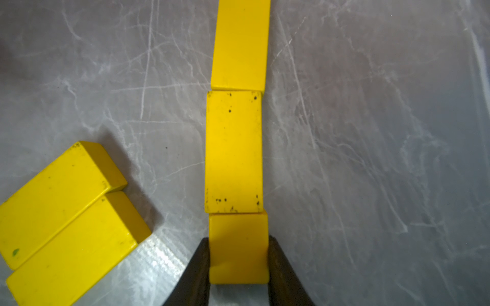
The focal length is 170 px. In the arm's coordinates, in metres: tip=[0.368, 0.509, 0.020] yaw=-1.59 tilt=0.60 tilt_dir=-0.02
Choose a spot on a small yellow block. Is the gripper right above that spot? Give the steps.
Small yellow block: at (239, 233)
Where the gripper would land: (240, 247)
Error right in the image ≈ 0.000 m
Error up in the image ≈ 0.010 m
Image right, in the arm's axes = (cos(yaw), sin(yaw)) = (cos(-1.59), sin(-1.59)) = (-0.019, -1.000)
Image up, in the arm's axes = (-sin(yaw), cos(yaw)) = (1.000, -0.019)
Move = error right × image right + error up × image up = 0.000 × (-0.019, -1.000) + 0.010 × (1.000, -0.019) = (0.010, 0.000) m
Goal = tip + move = (0.368, 0.509) + (0.010, 0.000) = (0.378, 0.509) m
Distance to move = √(0.010² + 0.000²) = 0.010 m
Lined up (within 0.02 m)? 0.010 < 0.02, so yes
